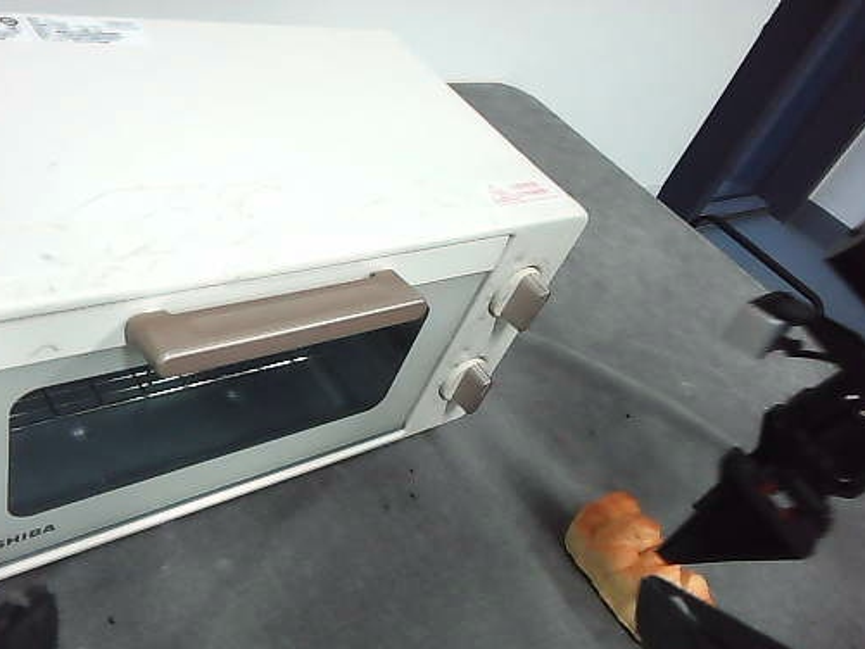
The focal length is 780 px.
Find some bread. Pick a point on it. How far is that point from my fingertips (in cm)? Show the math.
Where the fingertips would meet: at (356, 603), depth ≈ 12.3 cm
Bread: at (624, 549), depth ≈ 49.6 cm
Ahead = object depth − fingertip depth = 49.6 − 12.3 = 37.3 cm
Right of the fingertips ≈ 17.2 cm
Down from the fingertips ≈ 5.5 cm
Distance = √(ahead² + right² + down²) = √(37.3² + 17.2² + 5.5²) = 41.4 cm
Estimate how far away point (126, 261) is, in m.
0.289
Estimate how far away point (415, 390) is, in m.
0.487
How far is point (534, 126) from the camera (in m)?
1.039
